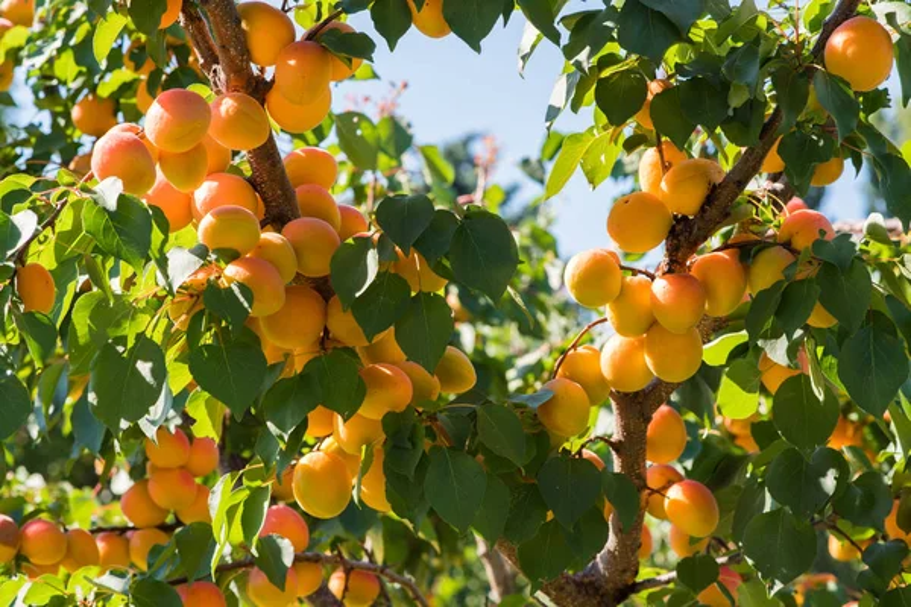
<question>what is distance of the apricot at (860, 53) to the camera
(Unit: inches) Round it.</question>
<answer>approximately 46 in</answer>
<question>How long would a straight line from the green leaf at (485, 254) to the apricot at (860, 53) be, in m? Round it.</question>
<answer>approximately 0.29 m</answer>
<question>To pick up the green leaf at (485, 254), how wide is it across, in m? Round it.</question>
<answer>approximately 0.04 m</answer>
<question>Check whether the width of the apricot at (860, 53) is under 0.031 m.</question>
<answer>no</answer>
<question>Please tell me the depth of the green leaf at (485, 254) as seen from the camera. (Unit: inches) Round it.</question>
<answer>approximately 45 in</answer>
